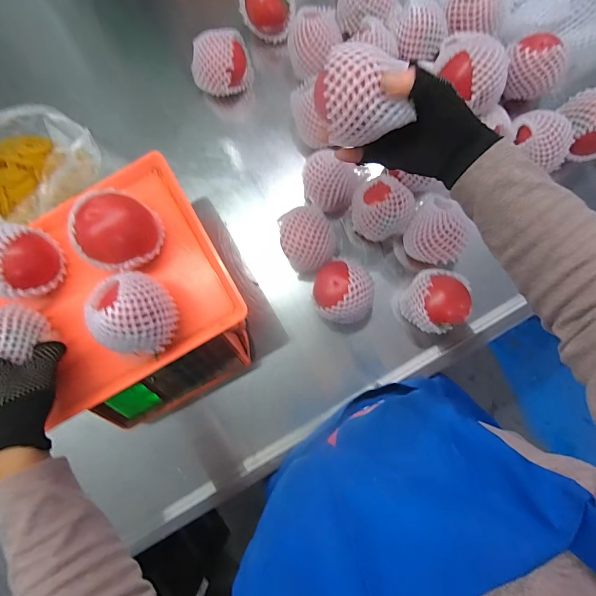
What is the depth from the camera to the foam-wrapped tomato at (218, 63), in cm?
52.9
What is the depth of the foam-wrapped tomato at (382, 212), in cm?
47.9
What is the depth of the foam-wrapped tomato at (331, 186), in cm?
48.4
